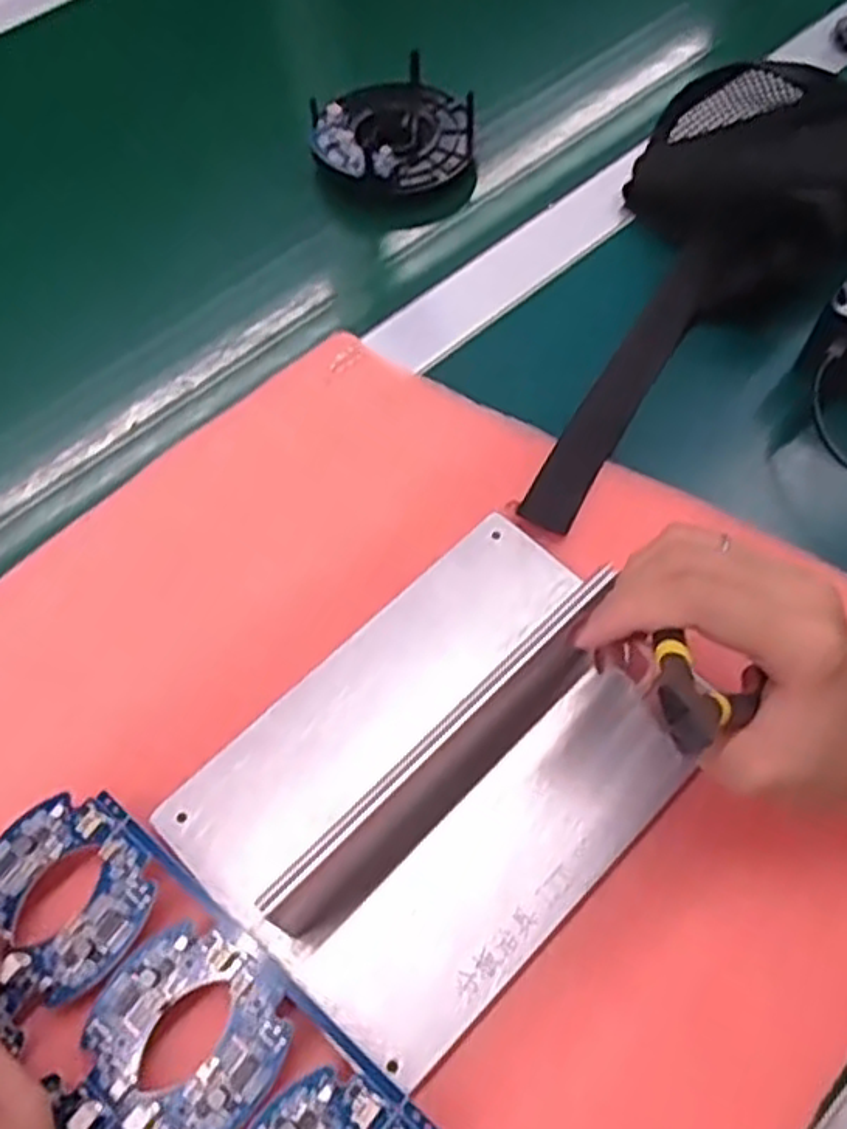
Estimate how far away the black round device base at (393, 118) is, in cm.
56.1
